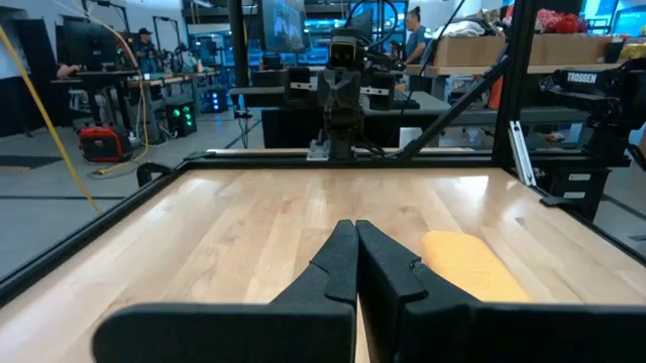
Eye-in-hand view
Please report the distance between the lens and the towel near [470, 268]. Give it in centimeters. Looks like 37.8 cm.
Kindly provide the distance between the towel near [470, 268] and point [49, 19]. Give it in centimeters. I'd say 509.9 cm.
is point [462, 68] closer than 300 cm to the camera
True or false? True.
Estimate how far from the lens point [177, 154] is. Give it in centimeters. 334.7 cm.
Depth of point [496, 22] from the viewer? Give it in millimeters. Depth: 1858 mm.
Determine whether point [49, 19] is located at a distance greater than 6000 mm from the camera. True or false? False.
